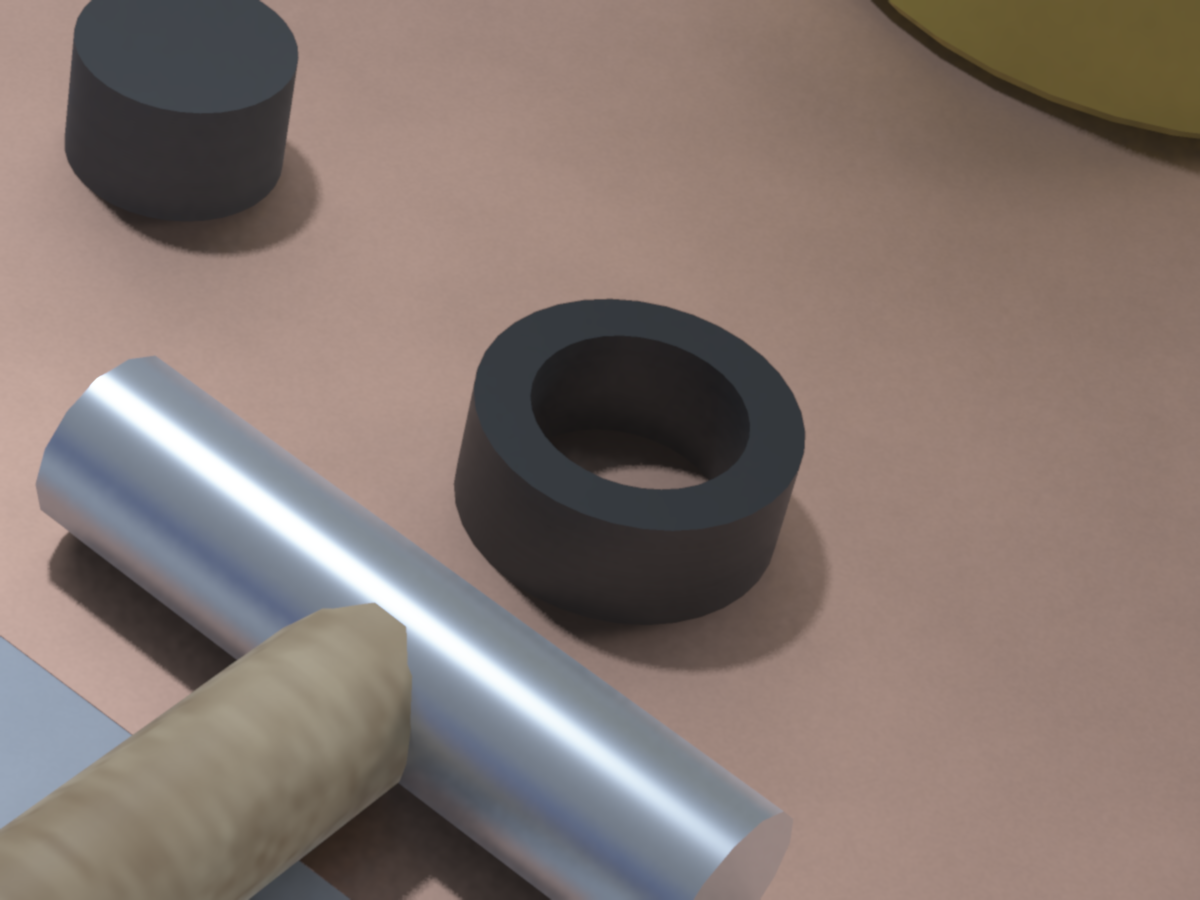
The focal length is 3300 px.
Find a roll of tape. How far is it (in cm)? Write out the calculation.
Position in the image: (605, 523)
Edges: (468, 413), (786, 510)
Span in the image = sqrt((786 - 468)**2 + (510 - 413)**2) = 332 px
Physical span ~ 4.7 cm
Distance = focal length * physical span / span in the image = 3300 * 4.7 / 332 = 46.7 cm
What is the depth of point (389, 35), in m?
0.558
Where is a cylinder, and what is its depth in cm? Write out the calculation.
Position in the image: (180, 104)
Edges: (68, 97), (289, 117)
Span in the image = sqrt((289 - 68)**2 + (117 - 97)**2) = 222 px
Physical span ~ 3.4 cm
Distance = focal length * physical span / span in the image = 3300 * 3.4 / 222 = 50.5 cm
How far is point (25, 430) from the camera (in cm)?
47.4
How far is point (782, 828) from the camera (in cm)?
41.8
